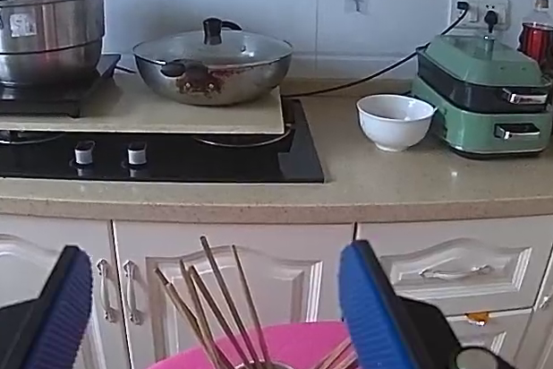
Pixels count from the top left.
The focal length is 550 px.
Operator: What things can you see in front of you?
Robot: Pots, a bowl, a green cooker, a stove, chopsticks, cabinets
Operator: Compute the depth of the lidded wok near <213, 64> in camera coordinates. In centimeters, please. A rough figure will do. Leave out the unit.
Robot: 97
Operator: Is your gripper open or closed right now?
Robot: Open
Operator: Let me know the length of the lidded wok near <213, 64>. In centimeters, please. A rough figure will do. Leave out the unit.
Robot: 30
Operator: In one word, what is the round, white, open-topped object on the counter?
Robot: Bowl
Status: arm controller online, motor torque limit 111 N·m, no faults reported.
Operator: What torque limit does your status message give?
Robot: 111 N·m
